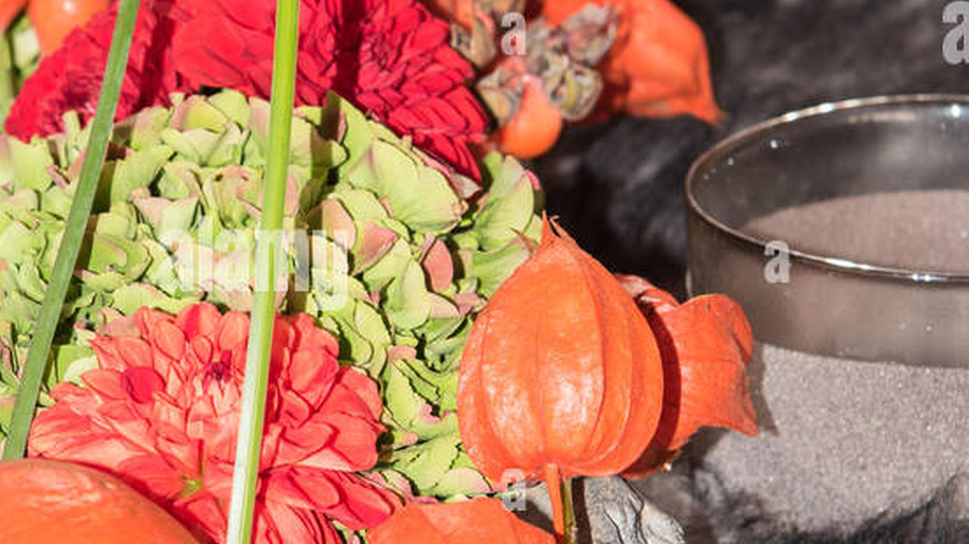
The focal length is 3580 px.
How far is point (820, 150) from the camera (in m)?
1.215
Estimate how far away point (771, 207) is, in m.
1.212
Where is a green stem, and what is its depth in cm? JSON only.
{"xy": [269, 213], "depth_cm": 92.9}
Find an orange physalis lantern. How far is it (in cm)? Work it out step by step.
Pixel: (560, 371)
Edges: (543, 478), (576, 244)
Size in the image = √((576 - 543)² + (478 - 244)²) = 236 px
True size ≈ 6.3 cm
Distance = focal length × true size / size in the image = 3580 × 6.3 / 236 = 95.6 cm
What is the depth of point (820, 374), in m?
1.142
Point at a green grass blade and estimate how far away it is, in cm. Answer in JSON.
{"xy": [106, 107], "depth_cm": 95.5}
